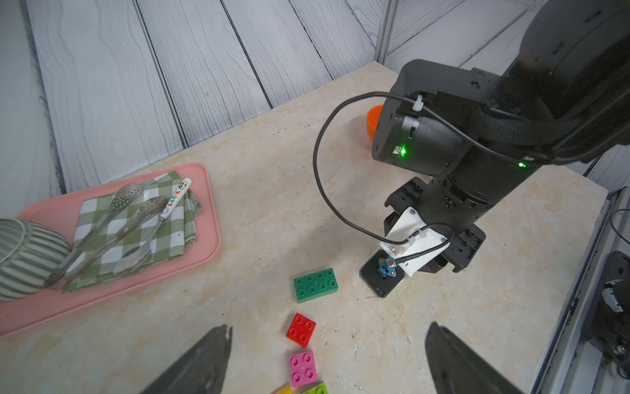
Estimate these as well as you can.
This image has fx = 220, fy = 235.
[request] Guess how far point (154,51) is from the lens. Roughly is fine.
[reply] approximately 16 inches
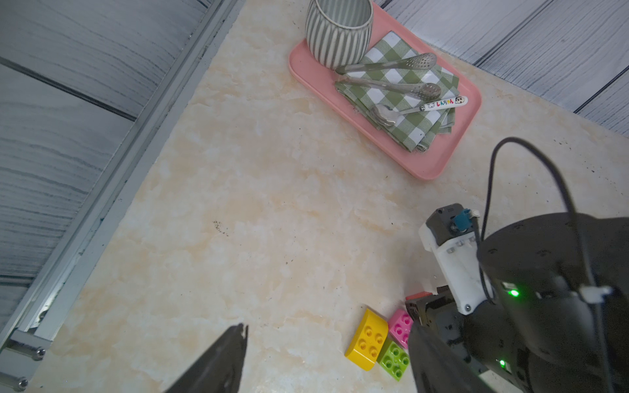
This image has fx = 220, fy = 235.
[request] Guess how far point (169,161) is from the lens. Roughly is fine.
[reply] approximately 12 inches
